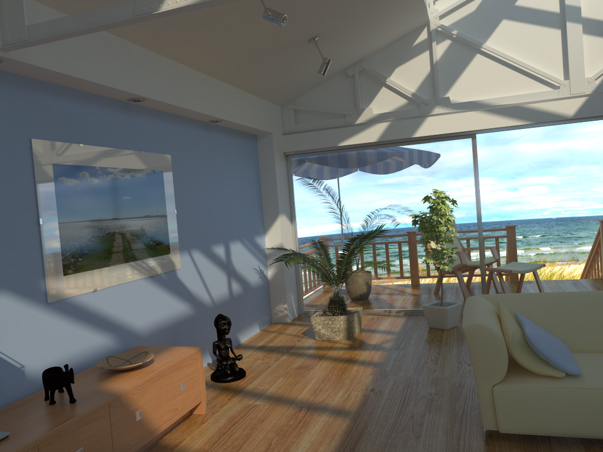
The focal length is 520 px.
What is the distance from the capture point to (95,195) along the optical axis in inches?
134

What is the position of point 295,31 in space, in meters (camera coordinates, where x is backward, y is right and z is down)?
(-4.51, -0.05, -1.68)

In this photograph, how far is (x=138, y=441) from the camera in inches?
112

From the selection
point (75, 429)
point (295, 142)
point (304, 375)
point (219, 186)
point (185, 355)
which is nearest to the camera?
point (75, 429)

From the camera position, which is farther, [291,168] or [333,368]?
[291,168]

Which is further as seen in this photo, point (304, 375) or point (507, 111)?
point (507, 111)

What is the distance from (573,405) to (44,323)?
2.86 m

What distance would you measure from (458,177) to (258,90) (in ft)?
7.80

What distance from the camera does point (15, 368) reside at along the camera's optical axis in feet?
9.03

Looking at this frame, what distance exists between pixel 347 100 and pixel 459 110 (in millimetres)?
1262

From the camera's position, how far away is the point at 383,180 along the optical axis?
6.04 meters

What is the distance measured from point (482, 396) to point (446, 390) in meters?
0.82

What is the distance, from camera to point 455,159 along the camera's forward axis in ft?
18.9

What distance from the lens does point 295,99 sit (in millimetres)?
6276

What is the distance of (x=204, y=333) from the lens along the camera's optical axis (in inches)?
182

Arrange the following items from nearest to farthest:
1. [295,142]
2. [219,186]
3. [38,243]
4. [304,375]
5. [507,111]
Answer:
[38,243]
[304,375]
[219,186]
[507,111]
[295,142]

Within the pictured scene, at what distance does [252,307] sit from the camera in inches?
222

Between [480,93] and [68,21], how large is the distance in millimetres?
4417

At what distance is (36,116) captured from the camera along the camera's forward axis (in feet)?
9.84

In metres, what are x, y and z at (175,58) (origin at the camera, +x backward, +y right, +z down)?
(-4.04, -0.97, -1.30)

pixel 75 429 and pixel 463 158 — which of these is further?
pixel 463 158

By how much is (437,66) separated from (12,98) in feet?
14.3

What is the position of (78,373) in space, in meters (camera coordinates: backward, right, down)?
(-3.12, -1.33, 0.88)
